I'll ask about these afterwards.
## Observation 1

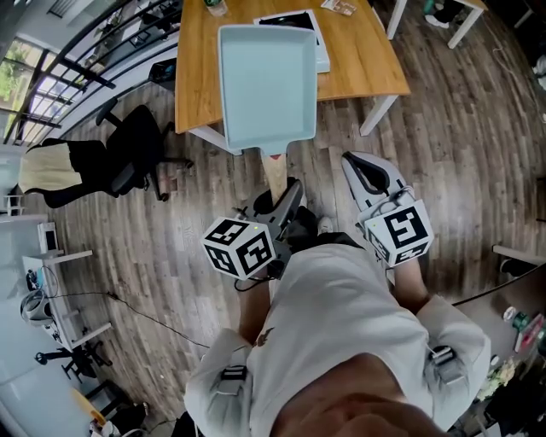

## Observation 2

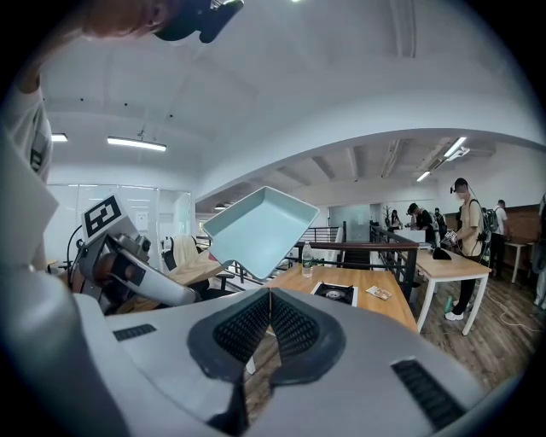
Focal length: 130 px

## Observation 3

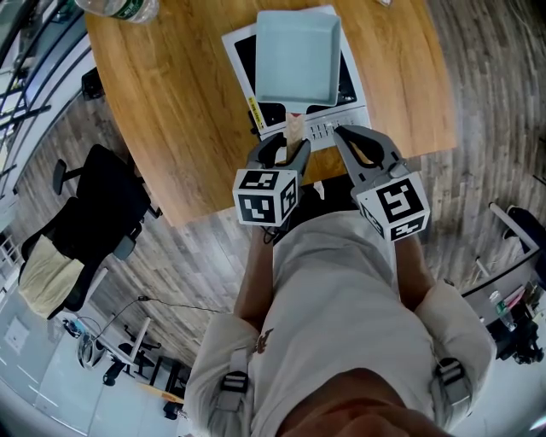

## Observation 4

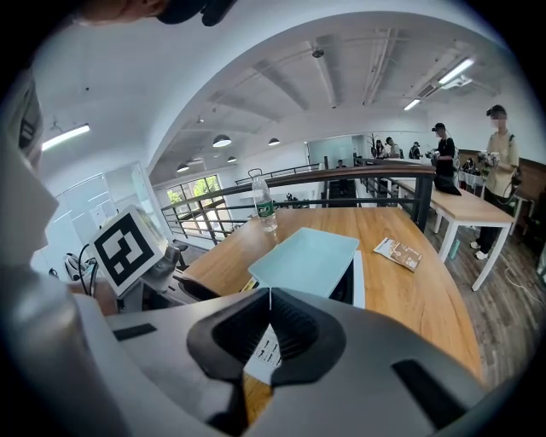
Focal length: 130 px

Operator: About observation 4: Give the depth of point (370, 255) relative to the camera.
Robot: Point (370, 255) lies at roughly 0.4 m from the camera.
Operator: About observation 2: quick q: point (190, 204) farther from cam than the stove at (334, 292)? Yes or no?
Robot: Yes.
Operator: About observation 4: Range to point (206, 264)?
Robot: Looking through the camera, point (206, 264) is about 0.5 m away.
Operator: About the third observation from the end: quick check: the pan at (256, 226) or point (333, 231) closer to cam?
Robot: Checking the pan at (256, 226) against point (333, 231), the one with less depth is the pan at (256, 226).
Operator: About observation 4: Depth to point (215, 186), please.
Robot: From where the picture was taken, point (215, 186) is about 6.0 m away.
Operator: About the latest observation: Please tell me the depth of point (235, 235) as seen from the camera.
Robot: The camera is separated from point (235, 235) by 0.8 m.
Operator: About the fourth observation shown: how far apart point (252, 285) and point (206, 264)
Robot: Measured point to point, point (252, 285) and point (206, 264) are 0.4 m apart.
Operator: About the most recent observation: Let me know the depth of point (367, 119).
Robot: The distance from the camera to point (367, 119) is 3.8 m.
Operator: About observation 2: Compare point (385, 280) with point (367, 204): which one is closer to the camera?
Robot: Point (385, 280) and point (367, 204) differ in depth, and the closer of them is point (385, 280).
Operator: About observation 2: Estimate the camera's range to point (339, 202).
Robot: Point (339, 202) sits 6.0 m from the camera.
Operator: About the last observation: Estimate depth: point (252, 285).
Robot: Relative to the camera, point (252, 285) sits at a depth of 0.3 m.
